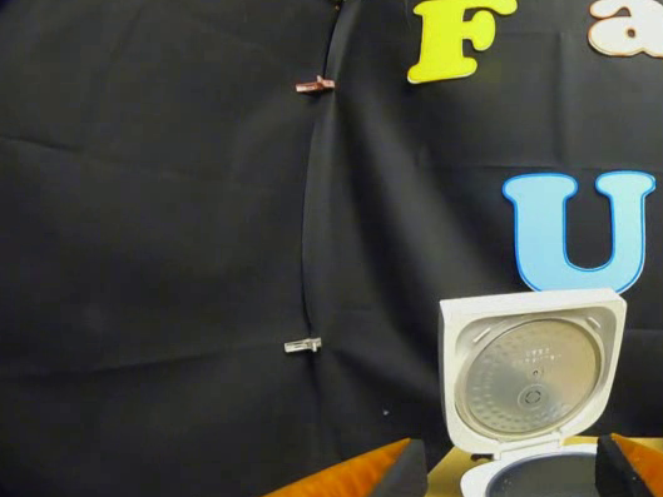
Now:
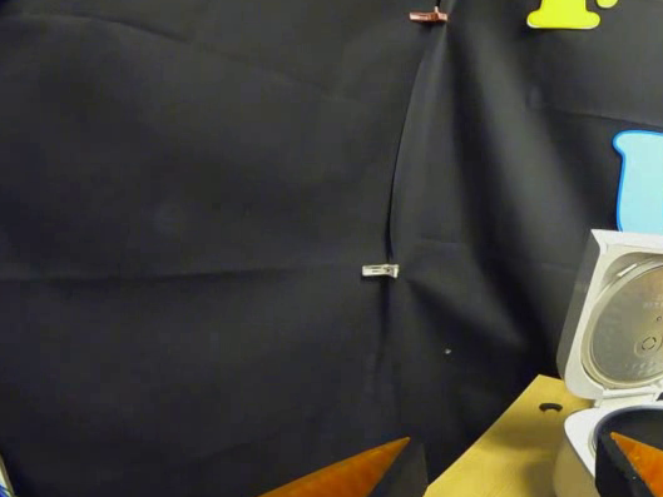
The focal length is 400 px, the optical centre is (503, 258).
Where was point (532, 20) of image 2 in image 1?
[412, 76]
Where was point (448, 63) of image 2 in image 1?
[339, 131]
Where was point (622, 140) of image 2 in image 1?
[511, 187]
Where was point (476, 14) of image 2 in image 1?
[361, 76]
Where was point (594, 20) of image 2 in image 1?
[472, 65]
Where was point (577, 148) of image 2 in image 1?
[468, 201]
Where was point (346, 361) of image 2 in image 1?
[288, 431]
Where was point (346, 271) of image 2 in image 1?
[271, 349]
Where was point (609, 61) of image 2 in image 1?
[490, 107]
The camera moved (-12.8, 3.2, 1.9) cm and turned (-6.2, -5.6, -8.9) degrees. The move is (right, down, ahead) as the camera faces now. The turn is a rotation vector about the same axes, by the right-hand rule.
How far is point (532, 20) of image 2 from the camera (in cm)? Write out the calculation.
Same point in image 1: (412, 76)
Lens distortion: too large to triangulate
Depth by eye ≈ 84.8 cm
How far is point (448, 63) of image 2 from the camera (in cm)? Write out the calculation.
Same point in image 1: (339, 131)
Lens distortion: too large to triangulate
Depth by eye ≈ 90.7 cm
